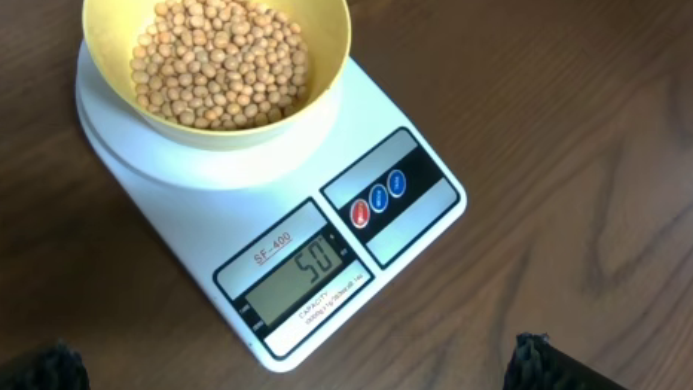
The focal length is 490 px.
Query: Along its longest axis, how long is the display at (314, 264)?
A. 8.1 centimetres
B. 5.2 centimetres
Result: B
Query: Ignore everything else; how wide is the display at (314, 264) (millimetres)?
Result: 19 millimetres.
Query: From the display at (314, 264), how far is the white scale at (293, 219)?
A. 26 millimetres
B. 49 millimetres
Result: A
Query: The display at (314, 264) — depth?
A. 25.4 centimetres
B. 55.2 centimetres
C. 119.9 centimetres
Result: A
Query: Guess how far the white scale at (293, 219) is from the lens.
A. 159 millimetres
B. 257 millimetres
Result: B
